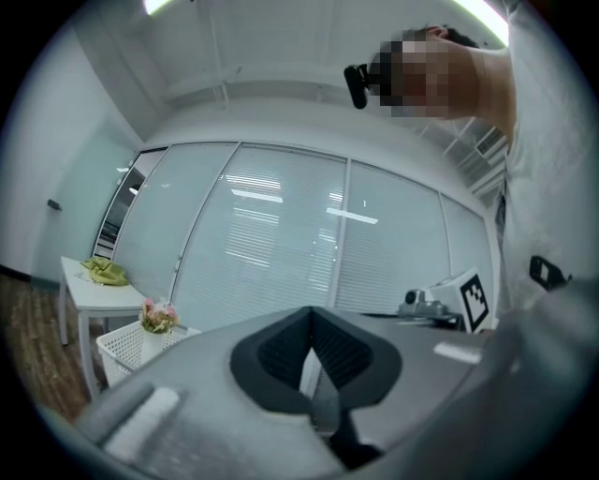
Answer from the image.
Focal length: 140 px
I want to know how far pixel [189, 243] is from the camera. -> 0.911 m
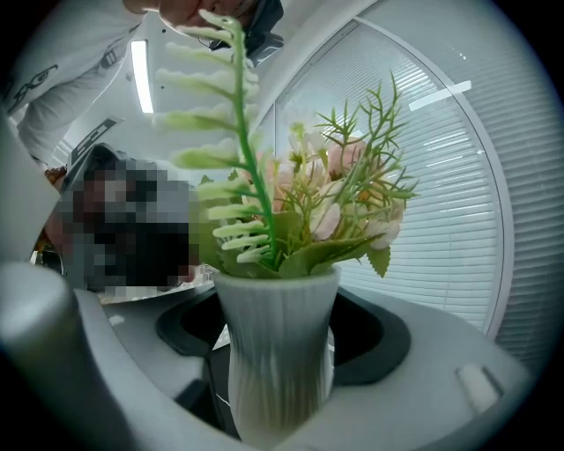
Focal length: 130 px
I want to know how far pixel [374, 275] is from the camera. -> 0.401 m
